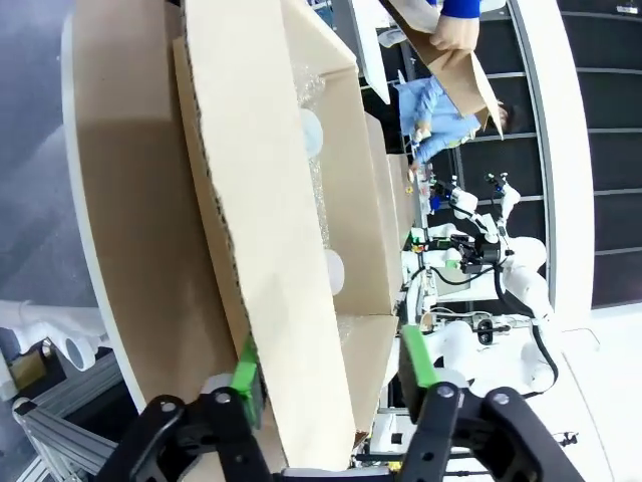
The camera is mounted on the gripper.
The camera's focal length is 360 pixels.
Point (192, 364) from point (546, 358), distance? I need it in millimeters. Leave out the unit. 1194
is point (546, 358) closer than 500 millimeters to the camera no
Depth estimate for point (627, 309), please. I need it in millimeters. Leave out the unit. 4158
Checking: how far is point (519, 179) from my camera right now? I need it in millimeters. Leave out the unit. 4482
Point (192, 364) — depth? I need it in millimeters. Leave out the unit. 255
